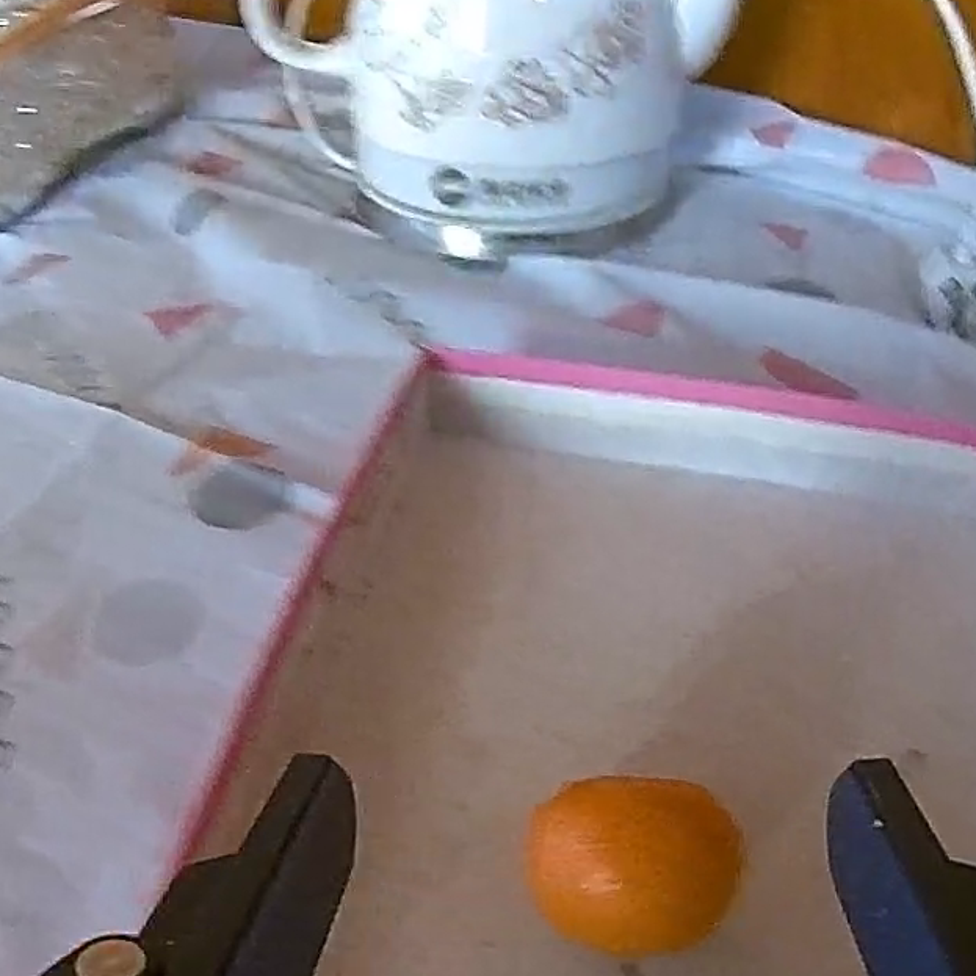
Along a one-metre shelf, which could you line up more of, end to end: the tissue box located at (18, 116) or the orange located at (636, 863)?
The orange
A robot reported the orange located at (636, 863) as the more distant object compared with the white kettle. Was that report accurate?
No
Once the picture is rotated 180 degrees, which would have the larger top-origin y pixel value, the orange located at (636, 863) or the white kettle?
The white kettle
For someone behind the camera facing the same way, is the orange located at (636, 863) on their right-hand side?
Yes
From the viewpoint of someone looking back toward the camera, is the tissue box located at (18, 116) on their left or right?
Right
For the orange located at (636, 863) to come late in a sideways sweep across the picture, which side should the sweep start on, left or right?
Left
